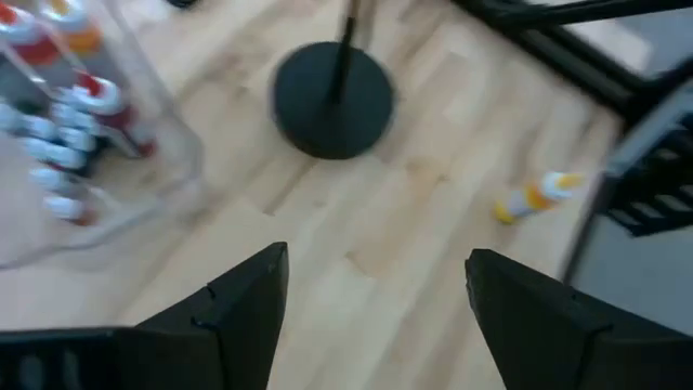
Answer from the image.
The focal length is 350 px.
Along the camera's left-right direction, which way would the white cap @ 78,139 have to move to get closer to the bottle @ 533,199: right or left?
right
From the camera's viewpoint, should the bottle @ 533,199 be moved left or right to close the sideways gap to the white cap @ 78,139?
left
